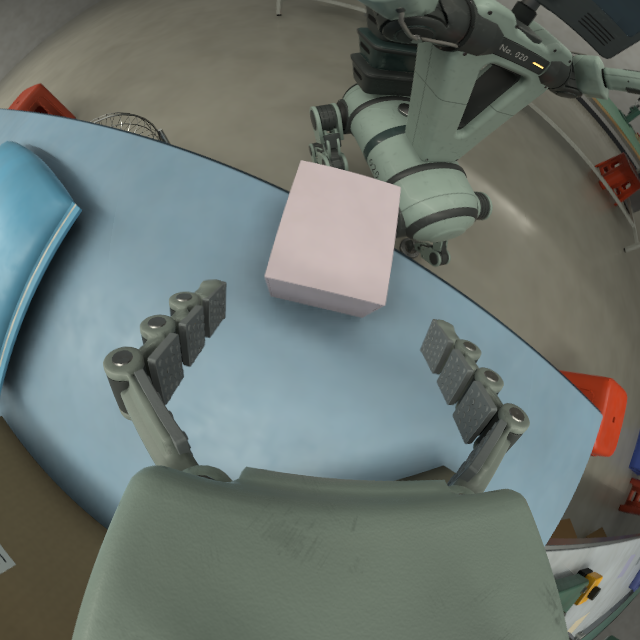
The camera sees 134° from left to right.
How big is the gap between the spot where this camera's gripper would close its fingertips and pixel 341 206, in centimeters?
10.4

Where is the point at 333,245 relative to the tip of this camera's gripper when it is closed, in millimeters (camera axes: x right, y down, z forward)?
(5, -54, 48)

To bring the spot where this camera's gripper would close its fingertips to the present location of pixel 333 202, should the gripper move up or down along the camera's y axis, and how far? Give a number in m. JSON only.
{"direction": "up", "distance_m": 0.092}

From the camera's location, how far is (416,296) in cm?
27.0

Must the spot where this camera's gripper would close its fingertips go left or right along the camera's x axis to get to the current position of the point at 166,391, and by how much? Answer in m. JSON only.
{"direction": "left", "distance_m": 0.061}

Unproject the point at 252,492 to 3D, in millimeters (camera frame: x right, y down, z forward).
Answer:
(-11, 29, 38)

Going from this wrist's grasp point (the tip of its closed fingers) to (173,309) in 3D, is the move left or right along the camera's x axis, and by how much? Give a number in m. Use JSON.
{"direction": "left", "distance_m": 0.071}

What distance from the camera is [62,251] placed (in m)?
0.230

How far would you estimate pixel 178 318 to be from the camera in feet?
0.330

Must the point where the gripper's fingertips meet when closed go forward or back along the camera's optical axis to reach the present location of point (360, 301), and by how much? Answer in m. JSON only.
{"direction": "forward", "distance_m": 0.051}

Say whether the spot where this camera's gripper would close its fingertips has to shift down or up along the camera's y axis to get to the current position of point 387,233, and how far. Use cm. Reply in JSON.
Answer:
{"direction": "up", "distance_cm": 6.7}

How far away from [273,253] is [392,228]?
0.316 feet

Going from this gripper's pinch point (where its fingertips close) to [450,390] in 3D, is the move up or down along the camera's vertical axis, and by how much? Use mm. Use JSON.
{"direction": "down", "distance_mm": 35}

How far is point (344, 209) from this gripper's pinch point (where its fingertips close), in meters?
0.102

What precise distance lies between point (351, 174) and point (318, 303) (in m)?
0.117

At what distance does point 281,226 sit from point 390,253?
0.086 meters

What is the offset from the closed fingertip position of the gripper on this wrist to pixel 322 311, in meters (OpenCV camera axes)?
(-0.003, -0.007, 0.107)

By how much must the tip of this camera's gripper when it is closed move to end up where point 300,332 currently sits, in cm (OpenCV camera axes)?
(-2.3, 1.3, 10.2)

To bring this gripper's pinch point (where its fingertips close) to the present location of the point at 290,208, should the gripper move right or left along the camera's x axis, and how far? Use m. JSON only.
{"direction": "left", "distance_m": 0.028}

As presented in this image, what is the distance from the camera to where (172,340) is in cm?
8.9
